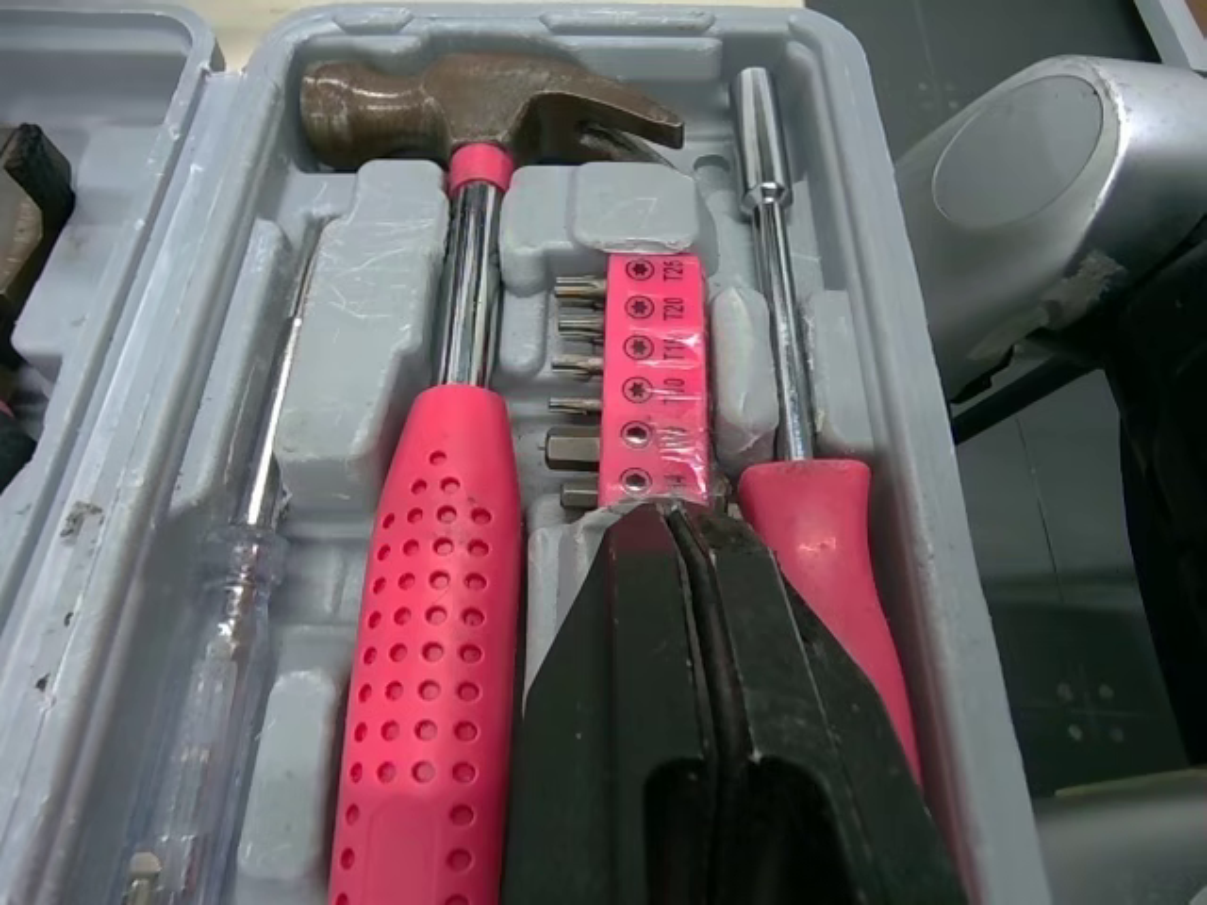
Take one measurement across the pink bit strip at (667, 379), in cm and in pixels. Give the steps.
Real size ≈ 1.6 cm
Endpoints: (602, 379), (708, 379)
Size in pixels = 708 - 602 = 106 px
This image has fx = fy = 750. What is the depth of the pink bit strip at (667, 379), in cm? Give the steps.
Depth = focal length · real size / size in pixels = 750 · 1.6 / 106 = 11.3 cm
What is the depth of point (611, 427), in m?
0.109
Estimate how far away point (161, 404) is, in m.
0.106
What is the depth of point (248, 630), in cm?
10.1
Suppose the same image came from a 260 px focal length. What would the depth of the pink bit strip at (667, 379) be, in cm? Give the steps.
Depth = focal length · real size / size in pixels = 260 · 1.6 / 106 = 3.9 cm
